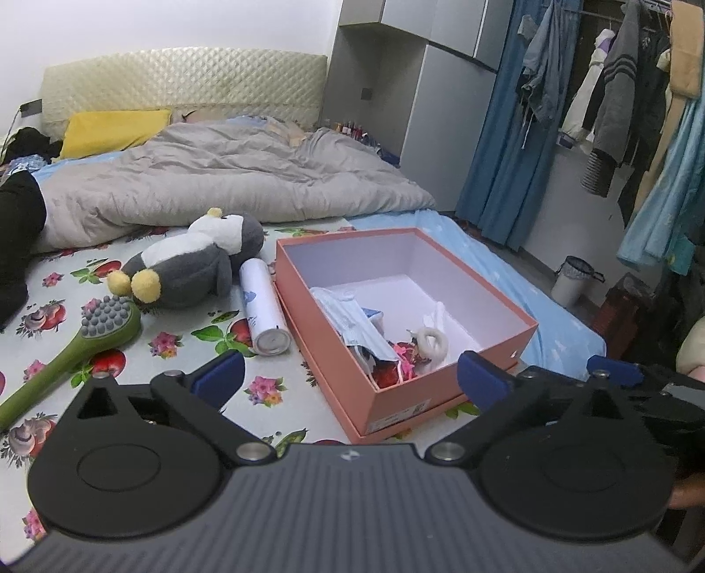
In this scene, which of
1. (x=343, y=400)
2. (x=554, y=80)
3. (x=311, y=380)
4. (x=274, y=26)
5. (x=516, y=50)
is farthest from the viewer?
(x=516, y=50)

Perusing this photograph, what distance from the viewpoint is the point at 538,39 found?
0.996 m

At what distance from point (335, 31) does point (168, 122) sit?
47.17 inches

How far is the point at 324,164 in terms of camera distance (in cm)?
111.5

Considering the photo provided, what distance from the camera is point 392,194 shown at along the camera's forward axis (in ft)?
3.374

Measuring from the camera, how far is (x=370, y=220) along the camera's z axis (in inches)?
37.83

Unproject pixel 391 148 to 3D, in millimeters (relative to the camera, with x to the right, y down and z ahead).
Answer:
(267, -857, 2090)

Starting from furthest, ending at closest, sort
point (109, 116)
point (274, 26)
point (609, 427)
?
point (274, 26) > point (109, 116) > point (609, 427)

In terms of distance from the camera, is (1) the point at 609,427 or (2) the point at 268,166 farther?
(2) the point at 268,166

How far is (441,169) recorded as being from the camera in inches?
89.17

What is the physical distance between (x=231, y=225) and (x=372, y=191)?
0.517 metres

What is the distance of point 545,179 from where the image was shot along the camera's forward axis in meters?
2.015

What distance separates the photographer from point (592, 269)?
1.769 metres

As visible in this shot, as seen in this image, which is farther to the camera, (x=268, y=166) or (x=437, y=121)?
(x=437, y=121)

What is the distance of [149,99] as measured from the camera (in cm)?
142.3

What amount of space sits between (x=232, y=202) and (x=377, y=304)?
1.395ft

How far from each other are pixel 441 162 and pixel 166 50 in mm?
1982

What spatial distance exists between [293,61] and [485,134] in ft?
4.923

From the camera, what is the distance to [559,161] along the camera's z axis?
74.97 inches

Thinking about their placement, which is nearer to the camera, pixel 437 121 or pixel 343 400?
pixel 343 400

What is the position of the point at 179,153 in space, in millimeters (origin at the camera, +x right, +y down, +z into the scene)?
(-591, -423, 968)

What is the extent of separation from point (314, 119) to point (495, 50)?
1424mm

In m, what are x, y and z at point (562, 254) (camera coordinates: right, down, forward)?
(1.536, -0.159, 2.035)
